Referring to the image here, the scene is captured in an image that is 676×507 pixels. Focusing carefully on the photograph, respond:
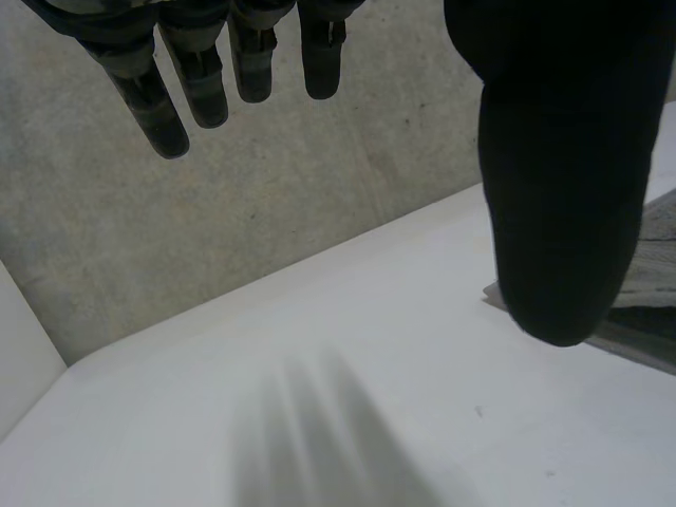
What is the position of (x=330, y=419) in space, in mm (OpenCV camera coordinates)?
(-6, 104, 263)

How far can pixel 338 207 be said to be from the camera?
719 millimetres

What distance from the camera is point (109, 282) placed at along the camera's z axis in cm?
65.0

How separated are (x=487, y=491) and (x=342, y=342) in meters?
0.19

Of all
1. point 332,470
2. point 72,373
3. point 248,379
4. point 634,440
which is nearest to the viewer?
point 634,440

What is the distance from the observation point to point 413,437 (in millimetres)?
224

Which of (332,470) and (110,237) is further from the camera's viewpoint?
(110,237)

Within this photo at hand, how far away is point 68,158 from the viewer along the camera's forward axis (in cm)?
60.7

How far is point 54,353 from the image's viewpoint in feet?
2.03

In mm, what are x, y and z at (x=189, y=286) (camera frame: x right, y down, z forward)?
(-246, 49, 680)

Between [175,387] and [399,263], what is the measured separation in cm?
28.1

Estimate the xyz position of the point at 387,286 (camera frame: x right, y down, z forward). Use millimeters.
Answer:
(51, 32, 446)

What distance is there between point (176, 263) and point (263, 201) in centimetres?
17.2

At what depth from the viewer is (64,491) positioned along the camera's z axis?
289 millimetres

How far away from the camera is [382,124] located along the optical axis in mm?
713

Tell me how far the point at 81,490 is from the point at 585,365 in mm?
332

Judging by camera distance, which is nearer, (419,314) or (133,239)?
(419,314)

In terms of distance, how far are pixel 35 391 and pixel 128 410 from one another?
0.823 ft

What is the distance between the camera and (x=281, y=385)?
1.058 feet

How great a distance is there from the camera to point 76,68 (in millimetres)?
589

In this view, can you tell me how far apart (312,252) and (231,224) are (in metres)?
0.14

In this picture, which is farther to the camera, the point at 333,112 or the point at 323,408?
the point at 333,112

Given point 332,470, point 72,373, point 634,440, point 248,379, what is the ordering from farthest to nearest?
1. point 72,373
2. point 248,379
3. point 332,470
4. point 634,440
